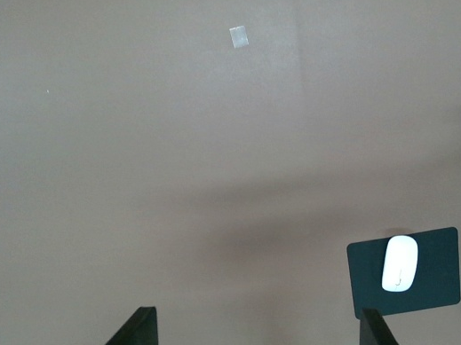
Would the mouse go between two walls 5 inches apart?
Answer:
Yes
